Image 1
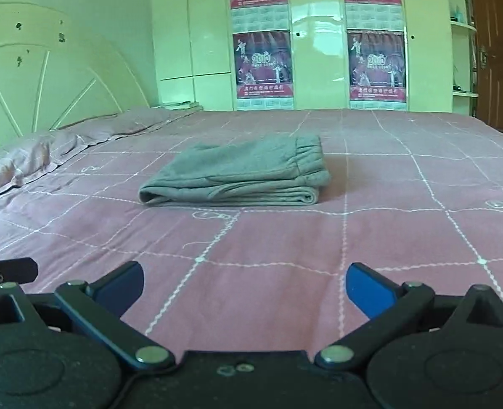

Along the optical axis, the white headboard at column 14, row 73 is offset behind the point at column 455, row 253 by 64.3 cm.
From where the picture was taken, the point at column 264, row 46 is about 182.6 cm away.
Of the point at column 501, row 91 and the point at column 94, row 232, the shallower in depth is the point at column 94, row 232.
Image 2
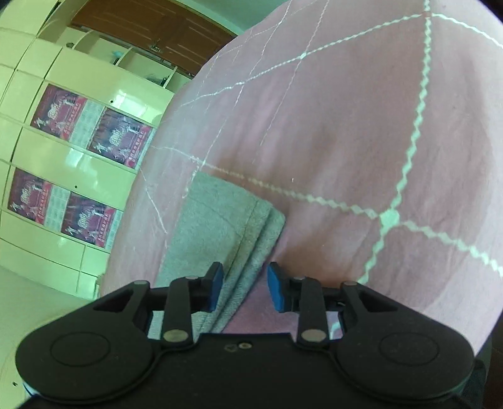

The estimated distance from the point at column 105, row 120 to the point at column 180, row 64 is 100.9 cm.
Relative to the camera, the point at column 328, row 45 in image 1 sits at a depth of 174.1 cm.
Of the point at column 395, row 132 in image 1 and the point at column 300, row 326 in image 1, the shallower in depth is the point at column 300, row 326 in image 1.
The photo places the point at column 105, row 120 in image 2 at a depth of 150.7 cm.
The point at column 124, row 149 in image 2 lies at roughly 165.8 cm from the camera.
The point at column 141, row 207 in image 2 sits 66.5 cm from the camera.
